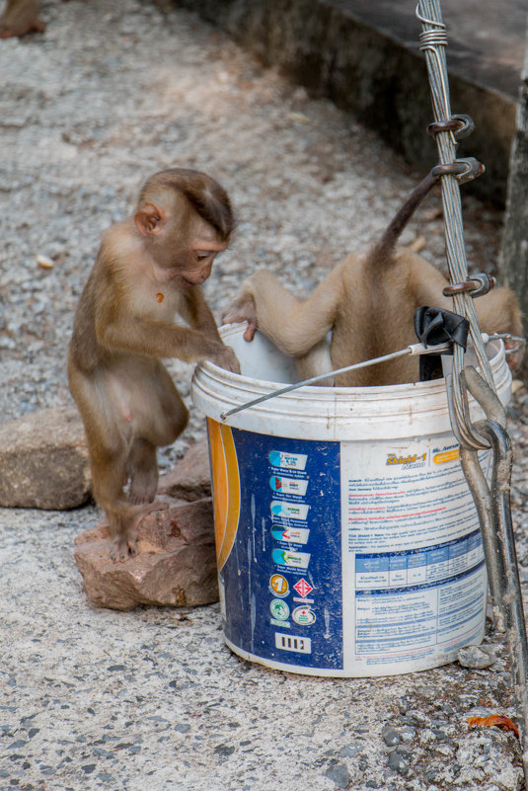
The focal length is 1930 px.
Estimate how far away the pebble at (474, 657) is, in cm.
466.0
